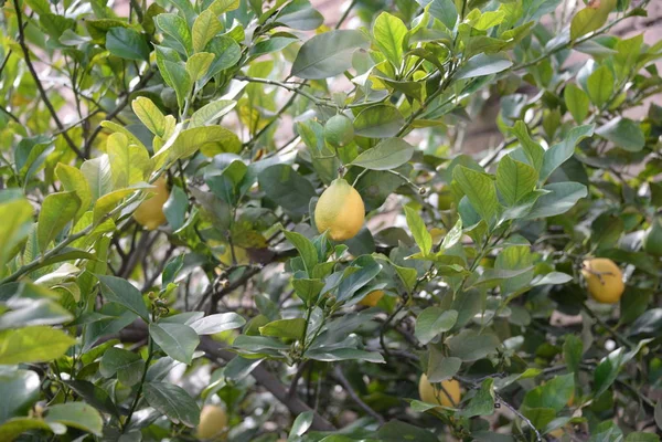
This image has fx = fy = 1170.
Question: How much distance lies between the ripe lemon @ (340, 211) and the green leaf @ (199, 143), point to point?
[A] 0.45 meters [B] 0.21 meters [C] 0.96 meters
Answer: B

Question: does the camera sit more than 0.5 meters from the green leaf @ (199, 143)
[A] No [B] Yes
Answer: B

Question: What's the camera's distance to the tree branch @ (268, 385)?
[A] 1.61 meters [B] 2.74 meters
Answer: A

Question: Say how far the thin twig @ (355, 396) is from the tree branch @ (268, 385).
[A] 0.09 meters [B] 0.18 meters
Answer: B

